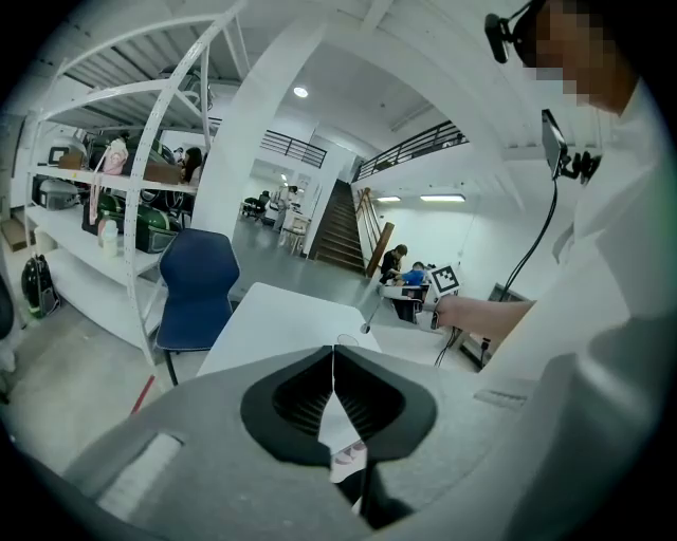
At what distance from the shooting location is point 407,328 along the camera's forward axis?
70.98 inches

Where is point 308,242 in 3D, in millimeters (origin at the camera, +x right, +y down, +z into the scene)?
(-550, -488, 2953)

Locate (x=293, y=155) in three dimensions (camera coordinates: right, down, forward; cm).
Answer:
(-172.3, -442.3, 539.1)

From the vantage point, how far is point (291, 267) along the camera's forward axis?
2.482 m

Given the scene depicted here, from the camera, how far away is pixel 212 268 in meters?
0.776

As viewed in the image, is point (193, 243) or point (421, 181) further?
point (421, 181)

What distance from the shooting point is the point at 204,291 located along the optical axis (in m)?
0.768

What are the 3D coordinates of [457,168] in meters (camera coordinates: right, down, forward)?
(2.156, -1.801, 2.195)

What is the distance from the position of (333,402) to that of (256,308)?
466 mm

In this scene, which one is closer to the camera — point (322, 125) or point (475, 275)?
point (475, 275)

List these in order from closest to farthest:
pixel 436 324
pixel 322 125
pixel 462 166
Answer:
pixel 436 324 < pixel 462 166 < pixel 322 125

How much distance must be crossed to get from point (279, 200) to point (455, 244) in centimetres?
453.4

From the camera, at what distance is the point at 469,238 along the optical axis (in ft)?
8.496

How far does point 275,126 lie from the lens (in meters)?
4.663

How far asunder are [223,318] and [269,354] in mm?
520

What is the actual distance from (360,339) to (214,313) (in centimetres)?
79.9

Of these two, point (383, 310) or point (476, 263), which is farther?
point (476, 263)

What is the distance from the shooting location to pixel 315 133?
5.253 metres

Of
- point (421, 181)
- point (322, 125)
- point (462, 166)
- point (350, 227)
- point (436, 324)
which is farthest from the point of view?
point (322, 125)

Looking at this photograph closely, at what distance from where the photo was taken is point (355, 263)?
3.833 m

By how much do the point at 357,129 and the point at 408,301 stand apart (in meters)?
6.975

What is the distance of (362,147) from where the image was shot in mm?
5317

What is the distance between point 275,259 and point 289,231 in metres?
0.695
